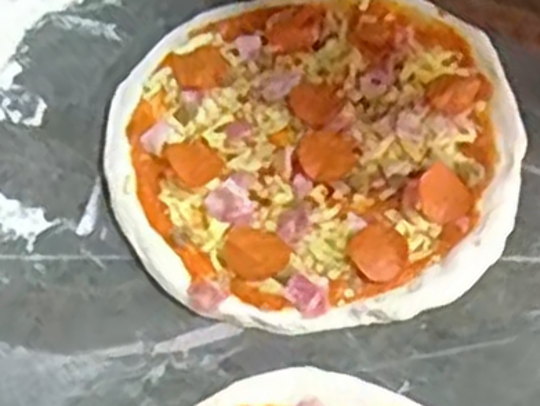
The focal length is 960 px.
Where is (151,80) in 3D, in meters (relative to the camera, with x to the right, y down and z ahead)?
(-0.084, -0.087, 0.690)

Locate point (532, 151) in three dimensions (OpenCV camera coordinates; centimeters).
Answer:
(18.0, -3.5, 64.9)

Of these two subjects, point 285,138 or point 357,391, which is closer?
point 357,391

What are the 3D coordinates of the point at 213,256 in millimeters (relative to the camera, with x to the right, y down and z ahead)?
(-36, 34, 619)

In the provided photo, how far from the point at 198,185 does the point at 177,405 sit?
0.491 ft

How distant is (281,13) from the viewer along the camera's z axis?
715 millimetres

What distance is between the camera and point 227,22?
716 mm

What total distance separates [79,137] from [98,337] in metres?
0.154

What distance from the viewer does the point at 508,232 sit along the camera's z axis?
24.42 inches

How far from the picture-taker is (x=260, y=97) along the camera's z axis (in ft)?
2.232

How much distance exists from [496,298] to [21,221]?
12.48 inches

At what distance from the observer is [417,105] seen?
66.3 centimetres

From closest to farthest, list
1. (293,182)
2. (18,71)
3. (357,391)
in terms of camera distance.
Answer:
1. (357,391)
2. (293,182)
3. (18,71)

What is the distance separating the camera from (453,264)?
0.606 m

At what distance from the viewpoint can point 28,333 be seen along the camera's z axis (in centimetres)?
60.9

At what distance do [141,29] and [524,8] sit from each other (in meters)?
0.337

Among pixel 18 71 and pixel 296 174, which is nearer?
pixel 296 174

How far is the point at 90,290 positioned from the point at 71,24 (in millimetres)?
223

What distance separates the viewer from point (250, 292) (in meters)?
0.601

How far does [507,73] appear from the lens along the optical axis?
67.0cm

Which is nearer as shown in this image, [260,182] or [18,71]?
[260,182]

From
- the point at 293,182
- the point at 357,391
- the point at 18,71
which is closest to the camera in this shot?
the point at 357,391

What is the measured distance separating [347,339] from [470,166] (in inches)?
5.86
